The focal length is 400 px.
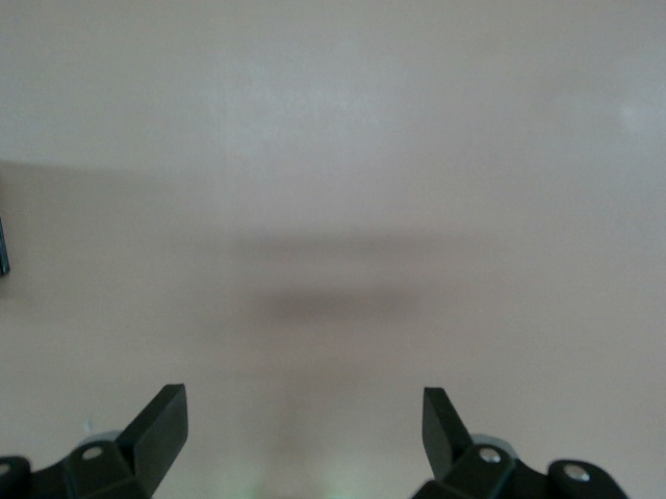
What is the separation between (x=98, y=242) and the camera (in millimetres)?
555

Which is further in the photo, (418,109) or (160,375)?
(160,375)

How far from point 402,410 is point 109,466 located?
23.10 inches

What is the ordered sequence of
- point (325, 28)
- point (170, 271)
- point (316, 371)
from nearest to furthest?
point (325, 28), point (170, 271), point (316, 371)

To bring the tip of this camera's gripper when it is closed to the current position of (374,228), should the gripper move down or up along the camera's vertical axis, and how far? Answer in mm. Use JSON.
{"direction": "up", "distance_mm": 92}

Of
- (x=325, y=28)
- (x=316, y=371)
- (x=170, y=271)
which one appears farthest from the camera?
(x=316, y=371)

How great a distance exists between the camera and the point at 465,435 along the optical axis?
11.4cm

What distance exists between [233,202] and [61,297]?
284mm

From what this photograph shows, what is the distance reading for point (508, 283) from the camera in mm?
596

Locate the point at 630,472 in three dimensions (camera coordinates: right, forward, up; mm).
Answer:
(497, 675, -375)

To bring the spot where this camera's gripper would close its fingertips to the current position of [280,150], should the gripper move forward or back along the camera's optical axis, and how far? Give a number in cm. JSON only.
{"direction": "forward", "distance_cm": 37.8}

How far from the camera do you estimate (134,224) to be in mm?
552

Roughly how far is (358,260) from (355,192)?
0.10 metres

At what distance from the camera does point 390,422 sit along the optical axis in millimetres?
634

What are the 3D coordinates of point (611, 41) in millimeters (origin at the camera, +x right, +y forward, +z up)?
(369, 534, 281)

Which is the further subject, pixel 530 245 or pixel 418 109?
pixel 530 245

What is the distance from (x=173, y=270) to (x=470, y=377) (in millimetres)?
475

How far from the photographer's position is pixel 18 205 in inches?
21.23

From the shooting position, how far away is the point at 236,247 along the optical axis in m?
0.57

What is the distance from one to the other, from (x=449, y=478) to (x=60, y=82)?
0.62 metres

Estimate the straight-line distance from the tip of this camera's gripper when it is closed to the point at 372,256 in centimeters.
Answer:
42.2

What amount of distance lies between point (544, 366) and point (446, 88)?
1.465ft

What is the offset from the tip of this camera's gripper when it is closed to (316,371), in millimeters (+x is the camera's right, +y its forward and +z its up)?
(-18, 446, -123)

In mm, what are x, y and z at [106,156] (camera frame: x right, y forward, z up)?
(-305, 532, 126)

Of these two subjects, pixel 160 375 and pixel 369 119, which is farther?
pixel 160 375

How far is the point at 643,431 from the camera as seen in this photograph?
661mm

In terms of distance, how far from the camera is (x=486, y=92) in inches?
21.23
